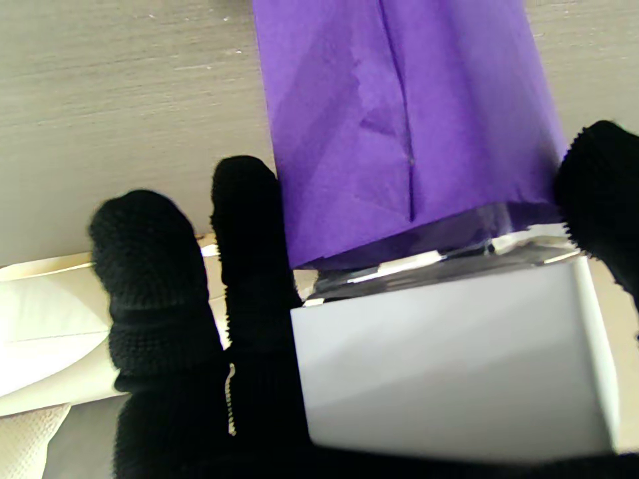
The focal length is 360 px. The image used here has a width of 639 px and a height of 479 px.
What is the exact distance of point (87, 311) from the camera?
0.389 meters

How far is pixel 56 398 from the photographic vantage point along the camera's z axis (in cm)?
36.7

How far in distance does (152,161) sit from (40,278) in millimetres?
272

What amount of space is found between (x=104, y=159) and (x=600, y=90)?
309mm

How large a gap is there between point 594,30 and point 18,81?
0.825 feet

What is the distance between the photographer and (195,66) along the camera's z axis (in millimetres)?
155

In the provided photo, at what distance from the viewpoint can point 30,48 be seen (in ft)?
0.442

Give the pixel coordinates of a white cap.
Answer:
(451, 360)

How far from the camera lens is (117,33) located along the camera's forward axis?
0.132 meters

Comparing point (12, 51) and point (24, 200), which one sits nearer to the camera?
point (12, 51)

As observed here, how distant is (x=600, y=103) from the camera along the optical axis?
23.4 cm

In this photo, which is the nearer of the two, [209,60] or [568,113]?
[209,60]

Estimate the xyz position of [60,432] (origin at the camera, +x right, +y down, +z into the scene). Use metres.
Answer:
(-0.246, 0.184, 0.363)

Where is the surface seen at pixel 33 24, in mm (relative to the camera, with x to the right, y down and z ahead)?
(-94, -71, 124)

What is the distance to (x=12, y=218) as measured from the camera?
28.9cm

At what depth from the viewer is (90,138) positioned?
7.73 inches

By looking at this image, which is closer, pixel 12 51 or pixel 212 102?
pixel 12 51

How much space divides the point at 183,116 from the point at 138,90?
0.087ft
